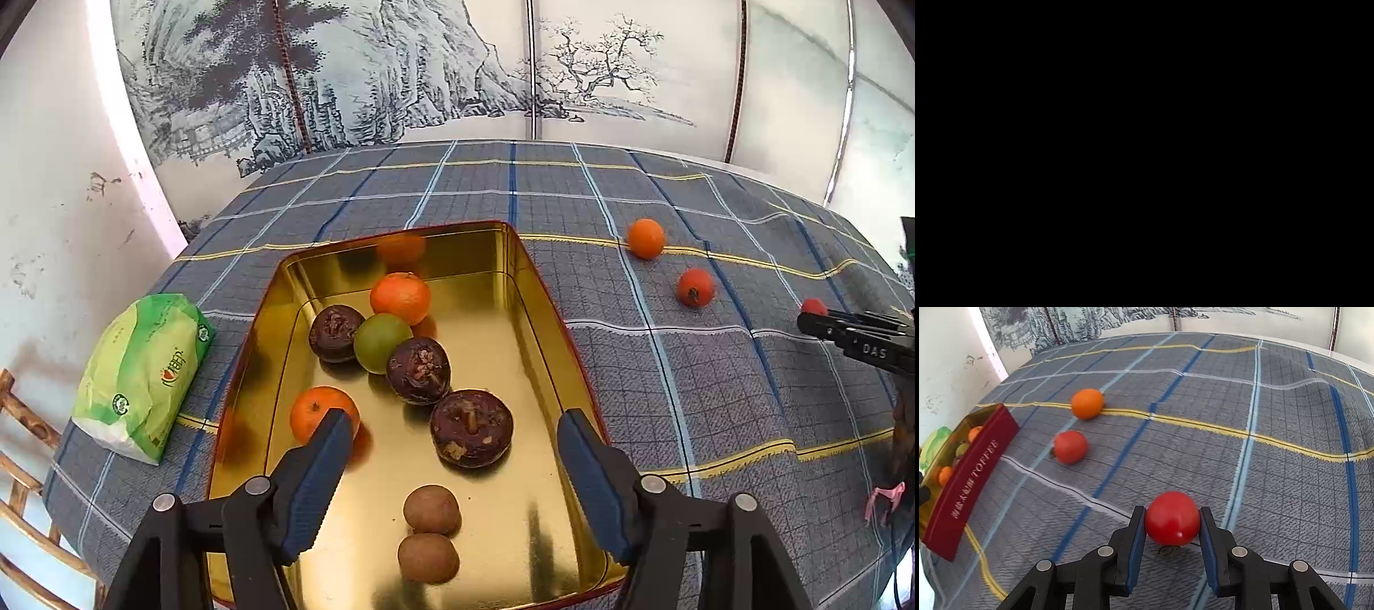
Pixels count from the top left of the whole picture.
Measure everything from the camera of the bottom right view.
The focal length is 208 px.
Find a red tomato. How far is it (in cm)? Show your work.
Pixel: (1172, 523)
Edge pixels: (1144, 520), (1200, 517)
Apparent size = sqrt((1200 - 1144)^2 + (520 - 517)^2) = 56 px
Actual size ≈ 3.0 cm
Depth = focal length * actual size / apparent size = 208 * 3.0 / 56 = 11.1 cm
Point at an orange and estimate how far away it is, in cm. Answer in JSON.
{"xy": [1087, 403], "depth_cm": 21.5}
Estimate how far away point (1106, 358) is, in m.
0.381
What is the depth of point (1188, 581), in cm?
10.9
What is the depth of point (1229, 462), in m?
0.165
